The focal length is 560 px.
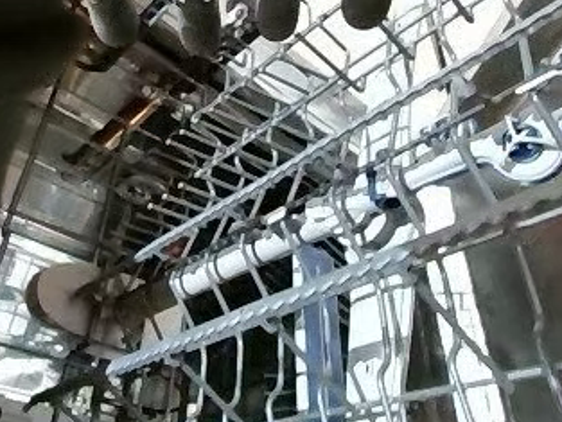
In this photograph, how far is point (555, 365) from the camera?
0.237 metres

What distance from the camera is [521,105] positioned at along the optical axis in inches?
11.47

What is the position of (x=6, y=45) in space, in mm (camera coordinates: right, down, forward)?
(-27, -16, 52)

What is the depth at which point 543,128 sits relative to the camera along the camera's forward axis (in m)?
0.281

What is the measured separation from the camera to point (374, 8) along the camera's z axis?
16.9 cm

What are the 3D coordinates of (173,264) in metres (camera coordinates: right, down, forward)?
(-0.079, 0.039, 0.408)

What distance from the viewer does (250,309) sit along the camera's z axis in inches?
10.39

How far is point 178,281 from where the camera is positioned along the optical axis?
1.346 feet

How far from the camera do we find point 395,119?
34.4 centimetres

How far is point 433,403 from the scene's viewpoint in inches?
10.64

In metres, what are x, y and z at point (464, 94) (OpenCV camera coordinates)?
(0.095, -0.062, 0.312)

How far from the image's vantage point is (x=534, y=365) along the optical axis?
0.801 ft
